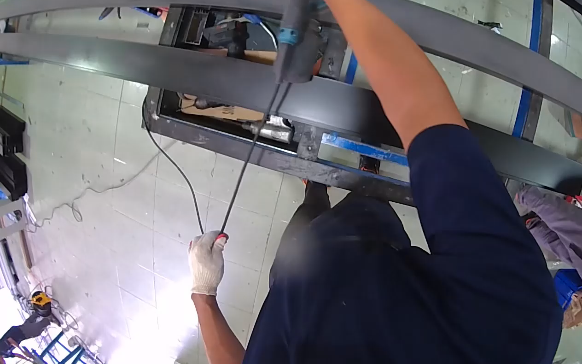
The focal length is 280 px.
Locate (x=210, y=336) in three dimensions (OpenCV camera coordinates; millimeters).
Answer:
(-167, 315, 495)

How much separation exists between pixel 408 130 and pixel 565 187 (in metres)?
0.736

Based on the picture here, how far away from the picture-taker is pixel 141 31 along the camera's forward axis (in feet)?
4.533

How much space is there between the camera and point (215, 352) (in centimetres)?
47.1

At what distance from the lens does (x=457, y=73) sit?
122.5 cm

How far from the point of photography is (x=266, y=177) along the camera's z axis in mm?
1513

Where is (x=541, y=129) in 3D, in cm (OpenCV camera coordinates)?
(144.5, -24.7, 113.7)

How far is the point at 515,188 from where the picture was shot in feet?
2.049

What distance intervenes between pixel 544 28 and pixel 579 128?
117.0 centimetres

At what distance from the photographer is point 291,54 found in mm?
491

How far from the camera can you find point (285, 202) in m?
1.525

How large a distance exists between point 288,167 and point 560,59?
182.5cm

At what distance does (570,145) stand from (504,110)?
0.692 m

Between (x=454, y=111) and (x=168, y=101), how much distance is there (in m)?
0.790

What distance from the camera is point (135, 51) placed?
0.621 m

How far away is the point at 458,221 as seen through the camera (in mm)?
212

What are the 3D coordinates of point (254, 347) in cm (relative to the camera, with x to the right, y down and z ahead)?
(-5.3, 22.4, 33.3)
